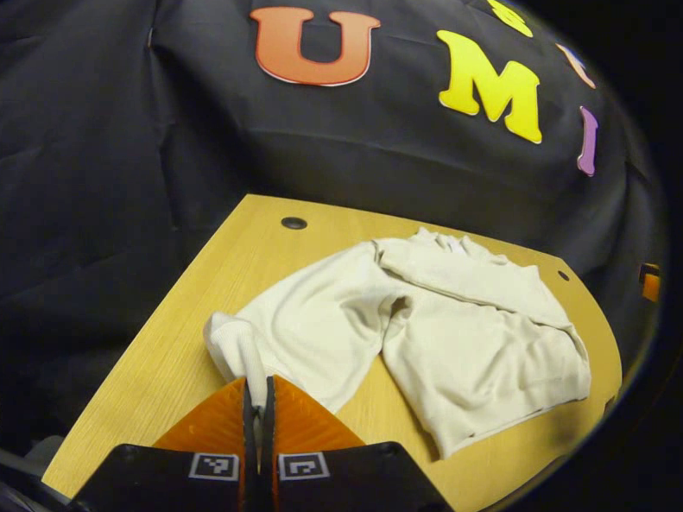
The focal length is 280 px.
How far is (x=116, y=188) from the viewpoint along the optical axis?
44.1 cm

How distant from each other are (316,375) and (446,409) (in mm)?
136

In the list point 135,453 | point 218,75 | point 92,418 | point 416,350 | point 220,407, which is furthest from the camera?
point 218,75

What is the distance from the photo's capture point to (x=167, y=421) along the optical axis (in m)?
0.148

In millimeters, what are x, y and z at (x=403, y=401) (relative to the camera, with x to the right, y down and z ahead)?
(71, 155, 231)

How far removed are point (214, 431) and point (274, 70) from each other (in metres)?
0.680

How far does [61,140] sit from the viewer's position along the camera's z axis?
0.272m

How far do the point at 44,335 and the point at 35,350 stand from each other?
8.2 cm

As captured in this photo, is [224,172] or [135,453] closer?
[135,453]

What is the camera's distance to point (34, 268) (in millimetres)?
309

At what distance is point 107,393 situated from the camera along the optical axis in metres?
0.144

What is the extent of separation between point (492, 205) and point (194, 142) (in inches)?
31.04

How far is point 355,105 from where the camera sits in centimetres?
53.6

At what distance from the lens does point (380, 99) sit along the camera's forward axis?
0.530m

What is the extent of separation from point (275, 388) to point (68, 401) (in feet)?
2.859

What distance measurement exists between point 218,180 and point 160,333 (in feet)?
1.675

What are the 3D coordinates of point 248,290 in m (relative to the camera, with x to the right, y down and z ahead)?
(-0.112, 0.048, 0.318)

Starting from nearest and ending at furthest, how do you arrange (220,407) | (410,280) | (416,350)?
(220,407), (416,350), (410,280)

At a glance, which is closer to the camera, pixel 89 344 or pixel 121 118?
pixel 121 118

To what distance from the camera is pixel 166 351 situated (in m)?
0.207

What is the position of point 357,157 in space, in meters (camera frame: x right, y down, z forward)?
(0.047, -0.254, 0.602)

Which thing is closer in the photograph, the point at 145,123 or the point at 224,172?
the point at 145,123

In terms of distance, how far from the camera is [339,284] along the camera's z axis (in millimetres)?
345
